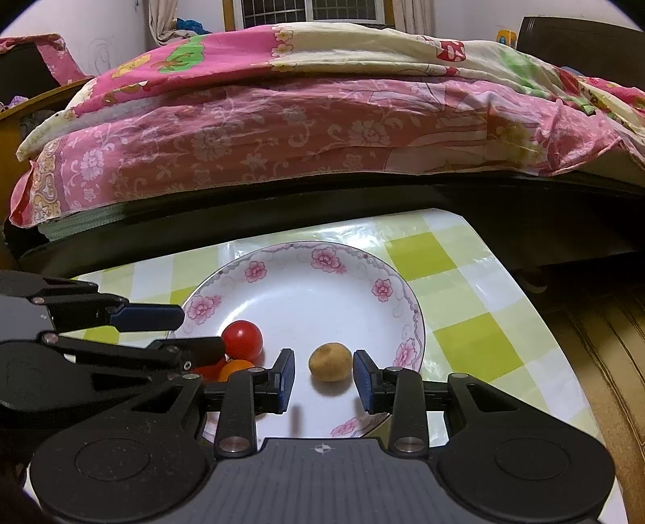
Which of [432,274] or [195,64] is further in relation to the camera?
[195,64]

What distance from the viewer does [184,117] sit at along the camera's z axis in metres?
0.258

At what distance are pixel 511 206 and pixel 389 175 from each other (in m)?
0.184

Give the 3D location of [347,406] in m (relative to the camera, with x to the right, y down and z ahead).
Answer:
(0.014, 0.076, 0.174)

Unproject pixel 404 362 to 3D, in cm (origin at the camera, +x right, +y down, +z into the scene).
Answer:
(4.8, 4.8, 17.1)

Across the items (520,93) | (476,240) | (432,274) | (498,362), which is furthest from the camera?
(520,93)

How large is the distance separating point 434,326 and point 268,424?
141 mm

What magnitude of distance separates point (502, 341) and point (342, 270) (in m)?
0.143

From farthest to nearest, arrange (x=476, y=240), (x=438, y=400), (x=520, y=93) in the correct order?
1. (x=520, y=93)
2. (x=476, y=240)
3. (x=438, y=400)

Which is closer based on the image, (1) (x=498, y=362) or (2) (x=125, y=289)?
(1) (x=498, y=362)

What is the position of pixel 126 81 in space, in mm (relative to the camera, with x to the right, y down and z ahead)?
(-289, -295, 286)

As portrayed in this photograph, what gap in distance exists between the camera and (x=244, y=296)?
0.250m

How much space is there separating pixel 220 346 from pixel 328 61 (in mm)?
309

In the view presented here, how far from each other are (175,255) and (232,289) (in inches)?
4.45

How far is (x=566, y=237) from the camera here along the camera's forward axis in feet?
1.253

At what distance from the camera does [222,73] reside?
0.249 metres

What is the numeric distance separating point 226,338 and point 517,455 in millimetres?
186

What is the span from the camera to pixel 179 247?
1.050 feet

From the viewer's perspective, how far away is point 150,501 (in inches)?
1.24

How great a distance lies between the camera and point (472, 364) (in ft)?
0.624

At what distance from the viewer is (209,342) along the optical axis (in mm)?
164

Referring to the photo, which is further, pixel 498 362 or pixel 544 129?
pixel 544 129

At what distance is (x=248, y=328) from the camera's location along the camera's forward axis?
7.84 inches
